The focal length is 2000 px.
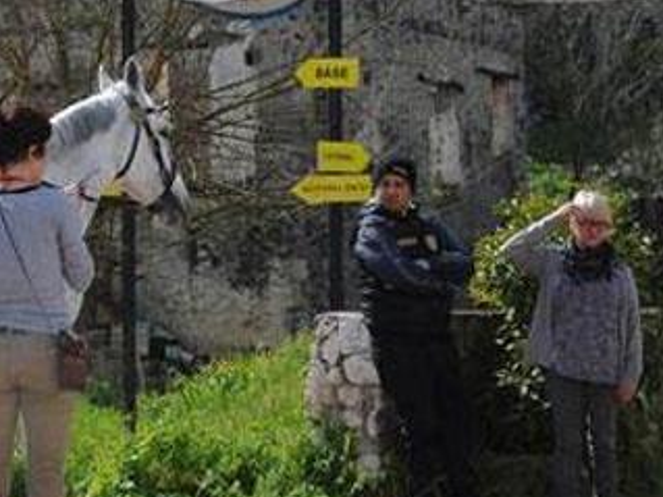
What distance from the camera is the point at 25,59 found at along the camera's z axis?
19.0 metres

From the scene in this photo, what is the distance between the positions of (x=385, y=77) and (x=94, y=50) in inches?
385

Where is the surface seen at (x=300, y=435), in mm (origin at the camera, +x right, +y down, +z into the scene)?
(-183, 1100, 11767)

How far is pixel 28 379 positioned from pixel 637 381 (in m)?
4.34

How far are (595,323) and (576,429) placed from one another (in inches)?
23.3

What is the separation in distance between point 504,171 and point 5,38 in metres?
14.3

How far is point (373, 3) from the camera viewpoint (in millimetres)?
27133

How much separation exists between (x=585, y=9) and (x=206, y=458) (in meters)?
29.7

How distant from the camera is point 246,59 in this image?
84.0ft

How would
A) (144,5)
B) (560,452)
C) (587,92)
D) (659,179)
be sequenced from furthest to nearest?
(587,92)
(659,179)
(144,5)
(560,452)

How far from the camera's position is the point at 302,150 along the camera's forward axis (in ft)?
74.4

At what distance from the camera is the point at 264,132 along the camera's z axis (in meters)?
21.2

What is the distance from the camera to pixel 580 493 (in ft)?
36.0

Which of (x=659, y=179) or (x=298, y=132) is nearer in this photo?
(x=298, y=132)

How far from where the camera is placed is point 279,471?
460 inches

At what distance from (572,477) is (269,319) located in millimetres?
15949

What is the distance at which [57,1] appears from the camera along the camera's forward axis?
60.7 feet

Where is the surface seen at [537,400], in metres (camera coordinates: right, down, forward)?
(1.20, 0.89, 11.62)

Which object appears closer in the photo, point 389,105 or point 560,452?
point 560,452

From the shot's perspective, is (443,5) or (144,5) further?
(443,5)

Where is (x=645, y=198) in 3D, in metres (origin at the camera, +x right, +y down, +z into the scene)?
(4.77, -0.76, 30.17)

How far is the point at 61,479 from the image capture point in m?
8.02

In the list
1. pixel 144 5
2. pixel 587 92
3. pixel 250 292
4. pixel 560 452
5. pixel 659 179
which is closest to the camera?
pixel 560 452
